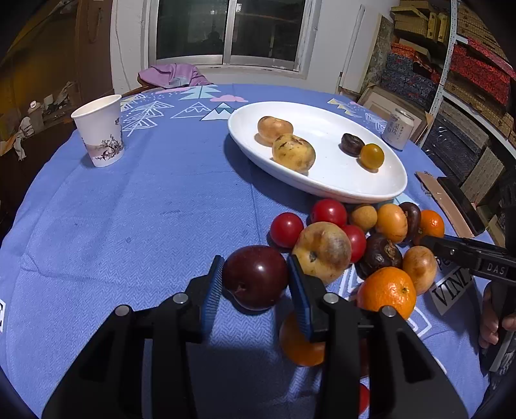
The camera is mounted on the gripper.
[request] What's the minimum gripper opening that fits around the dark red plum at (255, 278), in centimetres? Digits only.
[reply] 3.7
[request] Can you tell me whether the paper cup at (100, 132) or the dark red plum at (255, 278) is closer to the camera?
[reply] dark red plum
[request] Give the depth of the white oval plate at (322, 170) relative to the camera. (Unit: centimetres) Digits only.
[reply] 22.7
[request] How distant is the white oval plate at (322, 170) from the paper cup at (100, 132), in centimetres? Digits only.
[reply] 27.8
